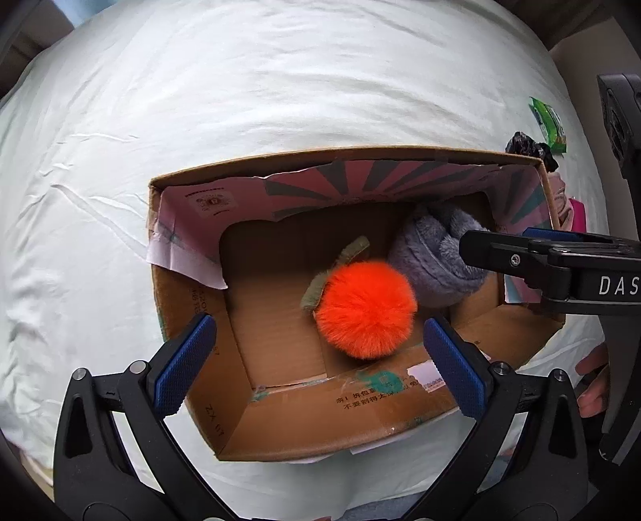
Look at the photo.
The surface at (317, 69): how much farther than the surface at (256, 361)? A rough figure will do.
39mm
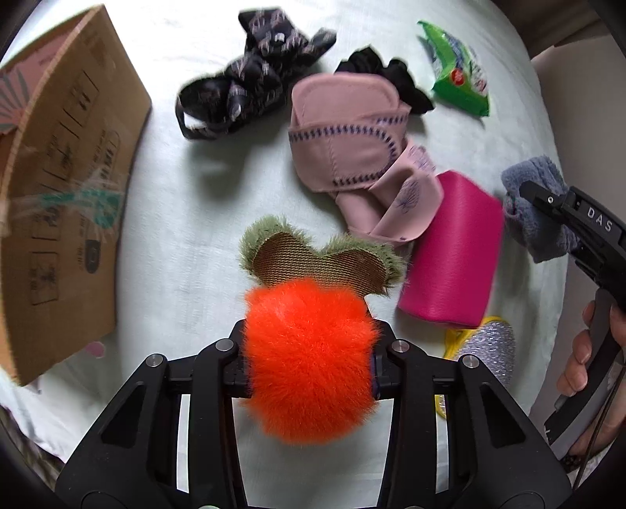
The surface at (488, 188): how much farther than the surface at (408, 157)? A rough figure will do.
61mm
